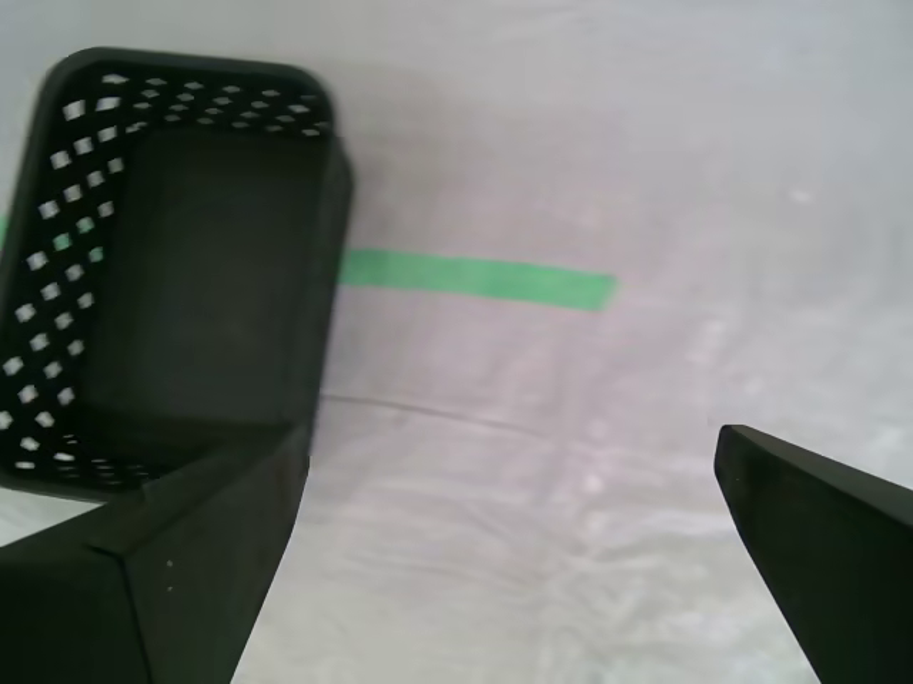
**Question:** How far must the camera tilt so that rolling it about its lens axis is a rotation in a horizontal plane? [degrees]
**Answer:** 8

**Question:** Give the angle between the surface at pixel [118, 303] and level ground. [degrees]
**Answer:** 1

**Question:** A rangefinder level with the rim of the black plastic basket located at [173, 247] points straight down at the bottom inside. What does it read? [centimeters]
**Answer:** 5.4

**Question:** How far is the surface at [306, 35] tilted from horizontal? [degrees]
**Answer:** 0

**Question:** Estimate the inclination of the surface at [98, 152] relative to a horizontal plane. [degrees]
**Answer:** 87

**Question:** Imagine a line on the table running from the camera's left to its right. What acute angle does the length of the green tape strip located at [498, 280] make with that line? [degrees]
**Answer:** 7

